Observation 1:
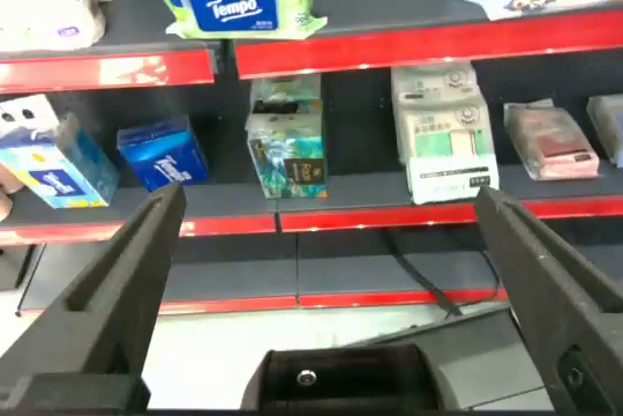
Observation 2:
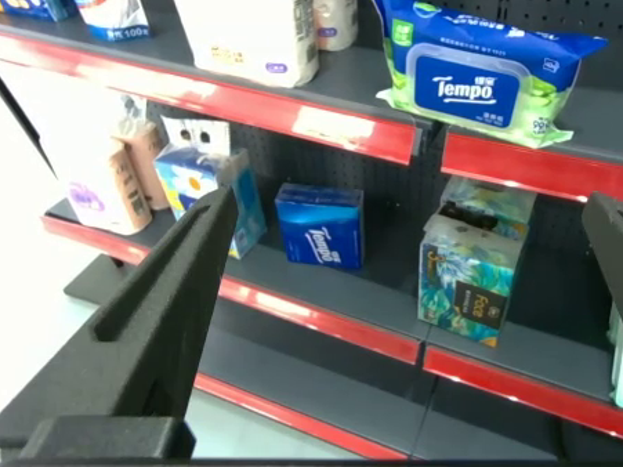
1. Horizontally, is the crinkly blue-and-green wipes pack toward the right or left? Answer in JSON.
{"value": "right"}
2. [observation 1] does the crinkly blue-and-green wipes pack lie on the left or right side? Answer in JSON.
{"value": "left"}
